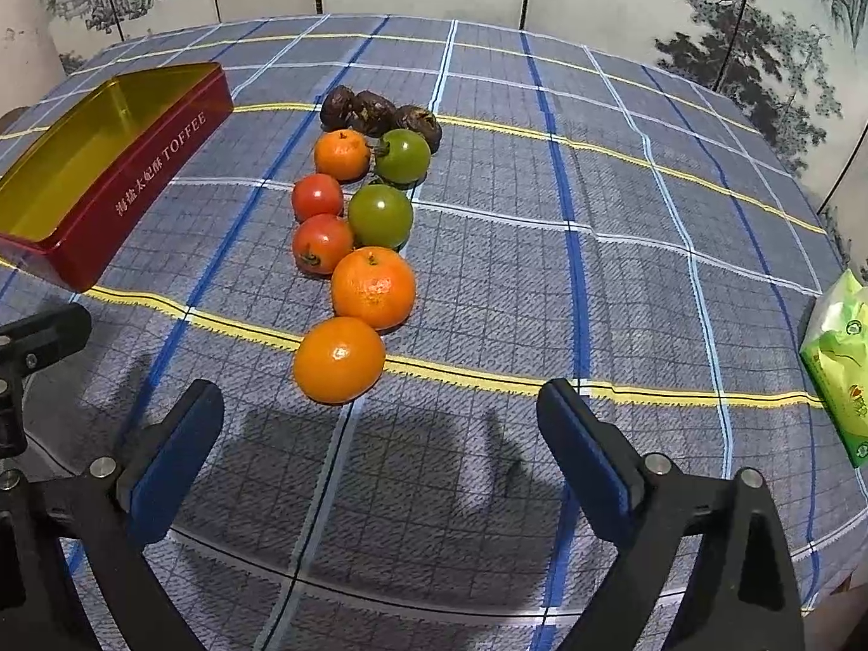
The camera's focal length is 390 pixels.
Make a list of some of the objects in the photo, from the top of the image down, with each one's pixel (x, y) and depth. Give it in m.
dark brown mushroom: [336, 107]; 0.282 m
dark brown mushroom: [371, 115]; 0.274 m
dark brown mushroom: [417, 118]; 0.262 m
orange fruit: [342, 154]; 0.243 m
green fruit: [402, 156]; 0.235 m
red tomato: [315, 194]; 0.218 m
green fruit: [379, 215]; 0.199 m
red tomato: [321, 241]; 0.194 m
orange fruit: [375, 286]; 0.170 m
orange fruit: [338, 359]; 0.150 m

